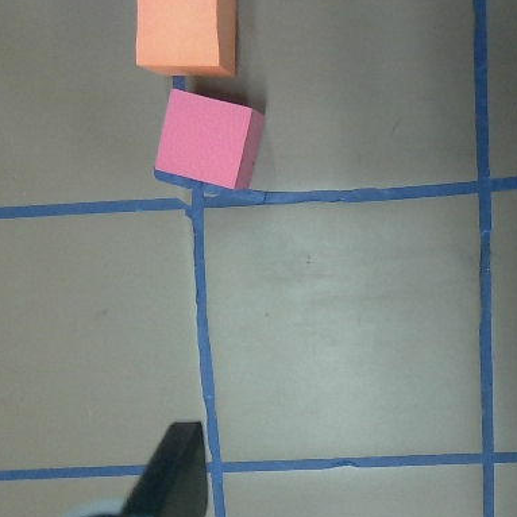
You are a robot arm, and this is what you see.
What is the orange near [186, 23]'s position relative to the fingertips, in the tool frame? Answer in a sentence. Measured from the fingertips in the gripper frame, the orange near [186, 23] lies 13.1 cm left, 15.0 cm up and 31.1 cm forward.
